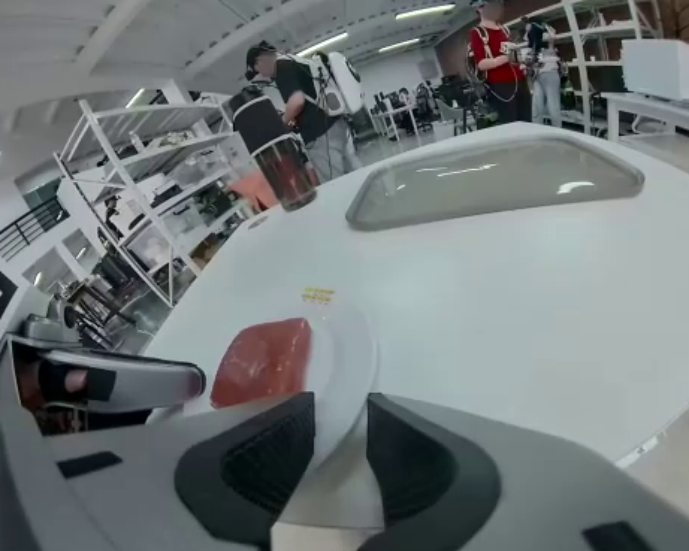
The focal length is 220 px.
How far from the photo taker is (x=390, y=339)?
138 millimetres

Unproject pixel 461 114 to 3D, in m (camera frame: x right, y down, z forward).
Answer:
(1.332, -1.846, 2.115)

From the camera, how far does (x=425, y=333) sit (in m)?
0.132

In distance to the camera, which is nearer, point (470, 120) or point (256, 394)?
point (256, 394)

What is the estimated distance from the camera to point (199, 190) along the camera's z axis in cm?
185.8

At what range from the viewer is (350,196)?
0.386 metres

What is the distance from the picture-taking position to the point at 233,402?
116mm

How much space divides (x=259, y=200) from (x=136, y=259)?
1.246 meters

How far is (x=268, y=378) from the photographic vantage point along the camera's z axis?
11.6 cm

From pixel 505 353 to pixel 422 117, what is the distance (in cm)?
648.9

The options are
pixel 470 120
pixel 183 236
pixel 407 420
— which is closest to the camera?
pixel 407 420

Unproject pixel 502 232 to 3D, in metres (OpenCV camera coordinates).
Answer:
(0.135, -0.038, 0.169)

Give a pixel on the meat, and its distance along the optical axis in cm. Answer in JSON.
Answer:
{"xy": [262, 360], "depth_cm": 12.6}

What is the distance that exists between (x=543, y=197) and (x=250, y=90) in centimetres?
46.7

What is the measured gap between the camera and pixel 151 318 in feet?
6.512

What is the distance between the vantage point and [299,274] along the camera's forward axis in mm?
247

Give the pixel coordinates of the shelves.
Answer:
(142,185)

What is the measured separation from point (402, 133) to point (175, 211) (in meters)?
5.597

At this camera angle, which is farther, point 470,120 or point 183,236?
point 470,120
